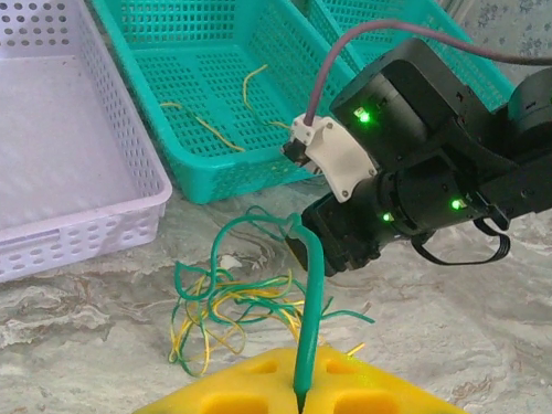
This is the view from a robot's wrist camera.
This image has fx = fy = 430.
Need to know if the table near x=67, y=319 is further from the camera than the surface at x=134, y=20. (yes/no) No
